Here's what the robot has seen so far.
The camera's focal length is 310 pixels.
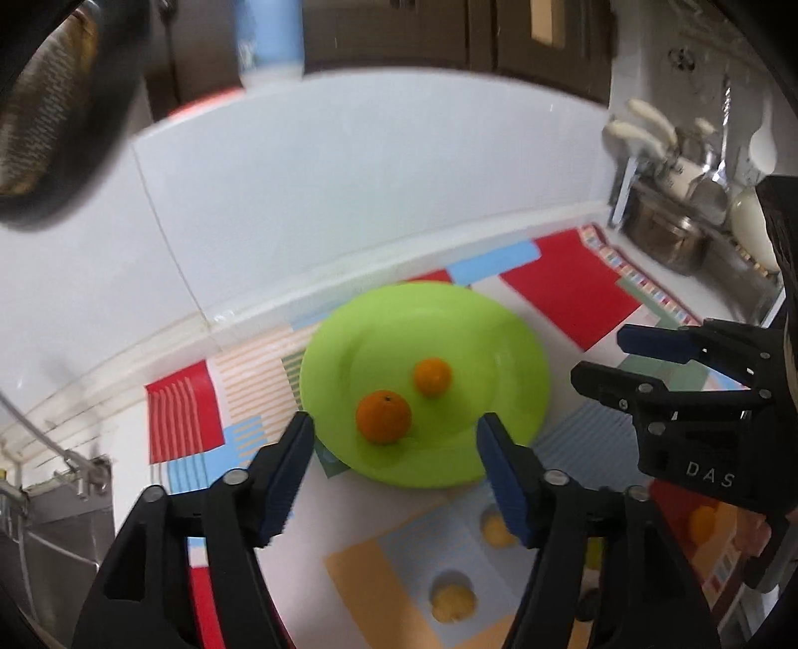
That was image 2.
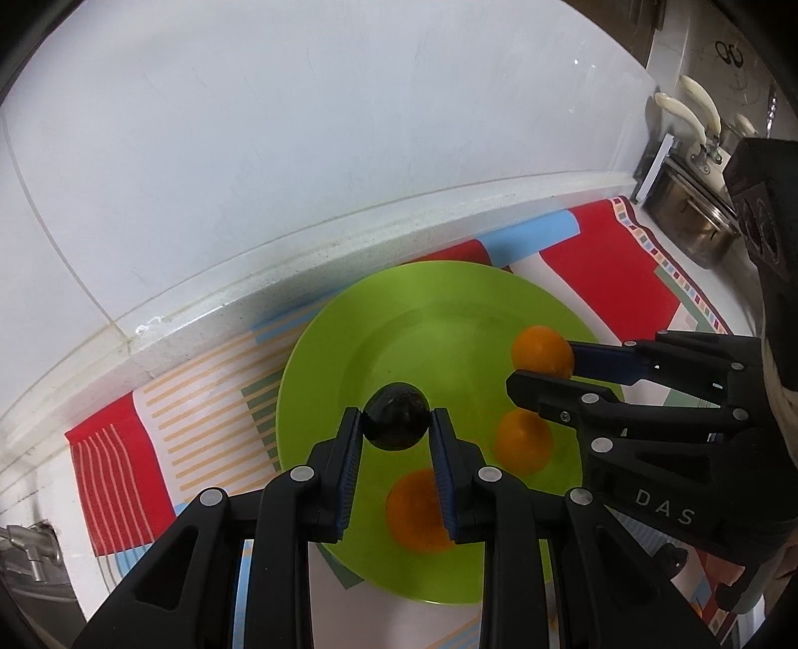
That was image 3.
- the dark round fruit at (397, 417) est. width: 2.8 cm.
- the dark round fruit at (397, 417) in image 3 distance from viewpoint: 10.7 cm.
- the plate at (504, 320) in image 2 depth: 29.3 cm.
